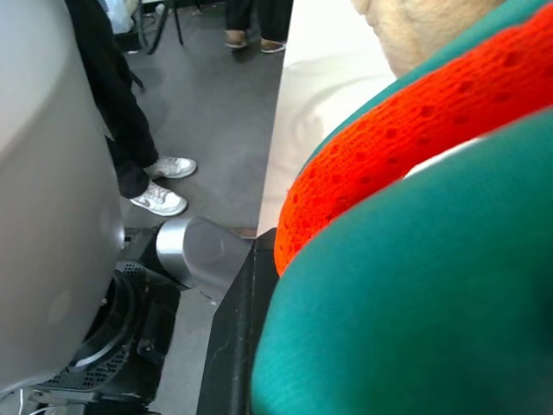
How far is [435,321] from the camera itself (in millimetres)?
57

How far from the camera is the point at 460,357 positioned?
59mm

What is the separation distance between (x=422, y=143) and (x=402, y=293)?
0.027 m

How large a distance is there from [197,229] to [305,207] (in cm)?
31.1

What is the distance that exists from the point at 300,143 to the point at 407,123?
0.267 meters

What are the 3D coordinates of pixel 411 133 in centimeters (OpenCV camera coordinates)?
(2.5, -1.3, 6.1)

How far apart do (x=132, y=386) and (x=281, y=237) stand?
0.750 ft

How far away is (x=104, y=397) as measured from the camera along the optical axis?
228 mm

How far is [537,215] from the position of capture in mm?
52

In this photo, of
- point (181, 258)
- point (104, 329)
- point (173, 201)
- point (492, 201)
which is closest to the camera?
point (492, 201)

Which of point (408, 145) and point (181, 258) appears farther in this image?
point (181, 258)

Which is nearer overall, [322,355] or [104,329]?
[322,355]

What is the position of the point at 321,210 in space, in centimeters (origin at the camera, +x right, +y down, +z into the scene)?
(1.0, 0.1, 6.5)

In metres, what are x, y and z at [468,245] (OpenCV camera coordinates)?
(0.032, 0.006, 0.056)

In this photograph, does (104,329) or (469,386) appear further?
(104,329)

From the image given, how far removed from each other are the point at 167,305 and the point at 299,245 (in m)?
0.249

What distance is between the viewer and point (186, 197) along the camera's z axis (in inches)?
42.51

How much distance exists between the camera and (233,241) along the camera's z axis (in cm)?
42.1

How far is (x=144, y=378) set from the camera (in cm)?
24.5

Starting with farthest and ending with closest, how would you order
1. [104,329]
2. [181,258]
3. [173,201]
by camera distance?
[173,201]
[181,258]
[104,329]

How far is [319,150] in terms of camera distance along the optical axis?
6.6 centimetres

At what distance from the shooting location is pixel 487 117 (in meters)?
0.060
